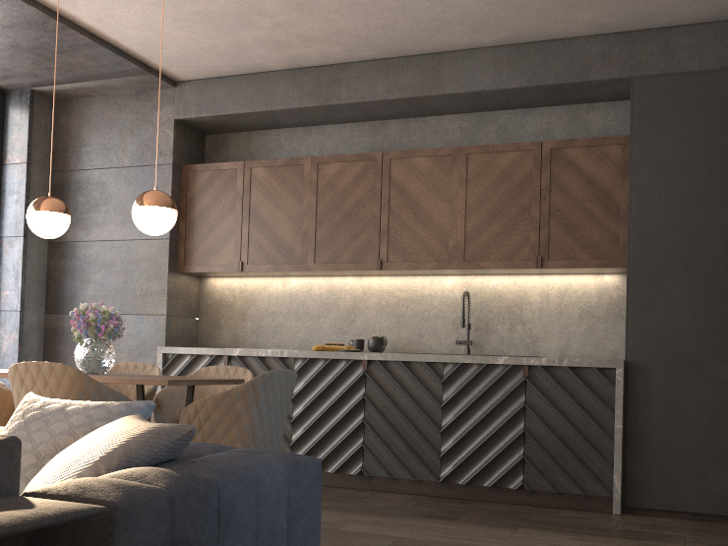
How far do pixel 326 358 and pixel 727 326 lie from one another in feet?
8.60

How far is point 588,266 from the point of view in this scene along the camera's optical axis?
19.1ft

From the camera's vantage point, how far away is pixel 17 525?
4.78ft

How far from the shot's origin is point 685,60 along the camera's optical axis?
564cm

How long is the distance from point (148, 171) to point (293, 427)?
7.85ft

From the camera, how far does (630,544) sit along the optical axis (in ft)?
14.6

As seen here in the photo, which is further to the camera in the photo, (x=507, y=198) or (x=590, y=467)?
(x=507, y=198)

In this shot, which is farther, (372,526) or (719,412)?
(719,412)

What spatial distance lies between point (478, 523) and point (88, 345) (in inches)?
93.0

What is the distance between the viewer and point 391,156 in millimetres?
6381

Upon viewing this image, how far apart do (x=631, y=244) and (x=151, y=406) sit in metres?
3.75

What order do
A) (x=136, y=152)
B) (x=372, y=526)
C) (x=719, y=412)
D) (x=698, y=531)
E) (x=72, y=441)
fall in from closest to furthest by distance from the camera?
1. (x=72, y=441)
2. (x=372, y=526)
3. (x=698, y=531)
4. (x=719, y=412)
5. (x=136, y=152)

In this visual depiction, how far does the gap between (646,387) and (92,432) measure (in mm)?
3965

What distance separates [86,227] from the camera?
707cm

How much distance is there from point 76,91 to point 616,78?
4.17 m

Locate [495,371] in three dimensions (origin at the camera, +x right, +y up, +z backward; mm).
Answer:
(861, -649, -5744)

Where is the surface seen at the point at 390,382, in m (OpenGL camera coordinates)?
(0.18, -0.75, -5.97)

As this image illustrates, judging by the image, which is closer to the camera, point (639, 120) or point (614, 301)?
point (639, 120)

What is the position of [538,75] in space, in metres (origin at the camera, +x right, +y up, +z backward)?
(1.15, 1.30, -5.94)

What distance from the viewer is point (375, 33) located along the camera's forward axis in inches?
232

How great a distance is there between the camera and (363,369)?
19.7 ft

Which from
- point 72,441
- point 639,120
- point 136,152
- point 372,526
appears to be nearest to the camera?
point 72,441

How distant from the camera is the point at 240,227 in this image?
6.74 meters
